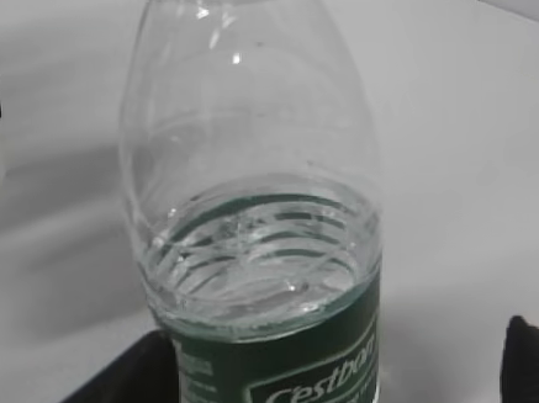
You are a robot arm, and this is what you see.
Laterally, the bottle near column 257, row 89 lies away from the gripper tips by 5.3 cm left.
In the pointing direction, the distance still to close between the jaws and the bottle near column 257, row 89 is 34.3 cm.
